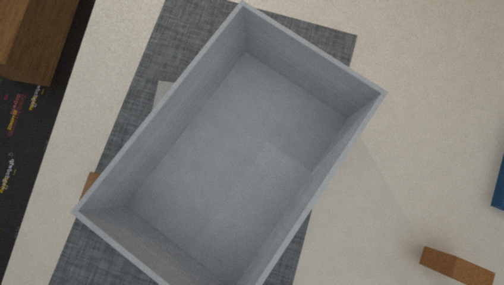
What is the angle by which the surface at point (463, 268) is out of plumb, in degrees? 90
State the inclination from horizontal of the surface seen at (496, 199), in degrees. 90
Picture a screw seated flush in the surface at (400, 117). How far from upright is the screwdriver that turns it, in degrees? 0
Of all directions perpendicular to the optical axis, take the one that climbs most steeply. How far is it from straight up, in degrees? 80
